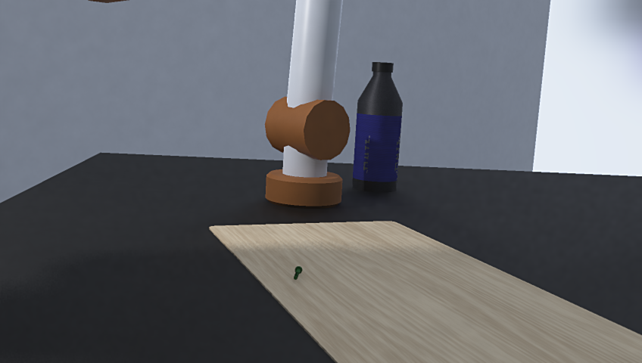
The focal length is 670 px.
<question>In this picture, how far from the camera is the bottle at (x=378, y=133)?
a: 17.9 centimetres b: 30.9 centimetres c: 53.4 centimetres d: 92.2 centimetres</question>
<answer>d</answer>
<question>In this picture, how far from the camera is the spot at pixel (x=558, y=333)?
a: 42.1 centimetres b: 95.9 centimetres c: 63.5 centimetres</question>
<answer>a</answer>
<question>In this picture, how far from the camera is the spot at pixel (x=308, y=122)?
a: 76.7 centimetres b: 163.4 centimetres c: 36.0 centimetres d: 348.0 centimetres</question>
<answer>a</answer>
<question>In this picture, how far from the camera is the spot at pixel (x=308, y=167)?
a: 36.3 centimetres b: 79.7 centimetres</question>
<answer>b</answer>
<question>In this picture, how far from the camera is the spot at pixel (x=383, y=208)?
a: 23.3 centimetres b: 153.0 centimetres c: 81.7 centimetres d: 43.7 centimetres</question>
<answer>c</answer>
